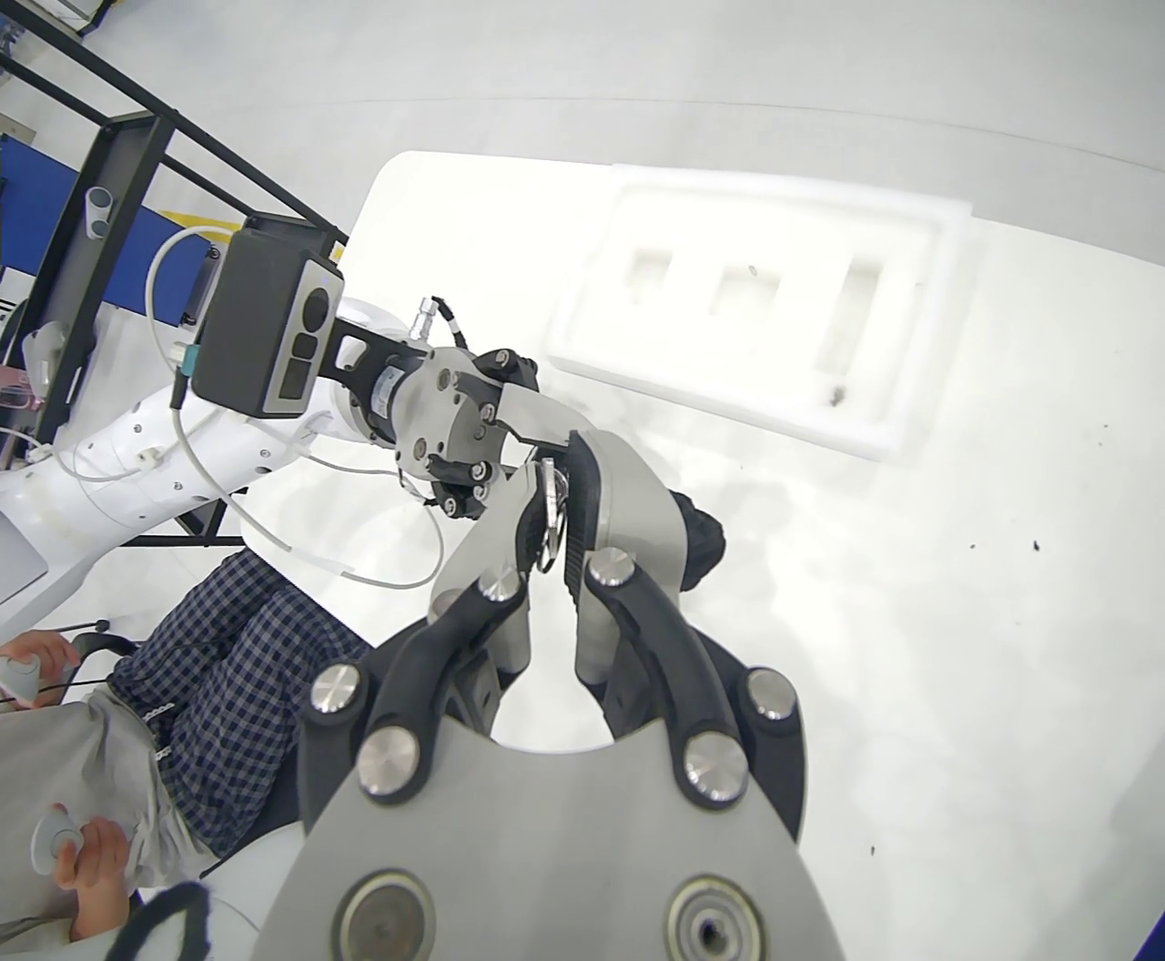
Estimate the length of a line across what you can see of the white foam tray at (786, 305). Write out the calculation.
True span ≈ 29.9 cm
Edges: (597, 237), (933, 335)
Span in the image = sqrt((933 - 597)^2 + (335 - 237)^2) = 350 px
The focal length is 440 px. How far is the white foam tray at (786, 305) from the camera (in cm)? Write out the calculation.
Depth = focal length * true span / span in the image = 440 * 29.9 / 350 = 37.6 cm
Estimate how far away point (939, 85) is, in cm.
87.7
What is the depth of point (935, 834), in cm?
28.8
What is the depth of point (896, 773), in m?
0.30
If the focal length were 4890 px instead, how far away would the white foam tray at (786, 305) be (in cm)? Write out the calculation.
Depth = focal length * true span / span in the image = 4890 * 29.9 / 350 = 417.7 cm
